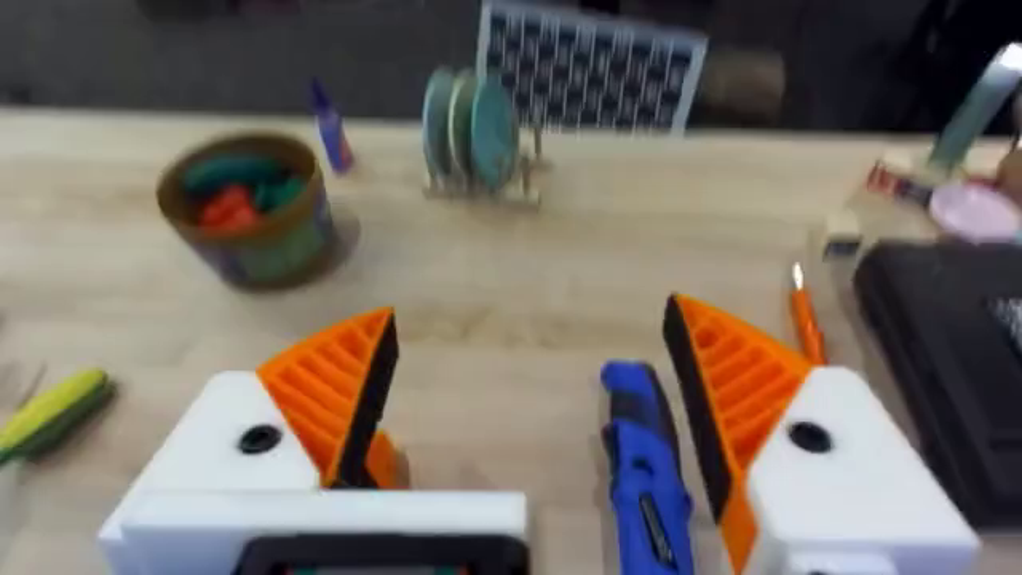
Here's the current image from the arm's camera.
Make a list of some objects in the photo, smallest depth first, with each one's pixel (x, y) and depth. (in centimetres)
- blue utility knife: [649, 497]; 39.0 cm
- black plastic case: [957, 368]; 42.9 cm
- orange screwdriver: [812, 339]; 50.0 cm
- small wooden block: [840, 237]; 56.3 cm
- green plate: [459, 118]; 57.1 cm
- green plate: [436, 101]; 57.2 cm
- green plate: [494, 139]; 58.3 cm
- pink round object: [978, 213]; 58.8 cm
- purple glue bottle: [329, 123]; 62.4 cm
- black and white checkerboard: [566, 69]; 62.4 cm

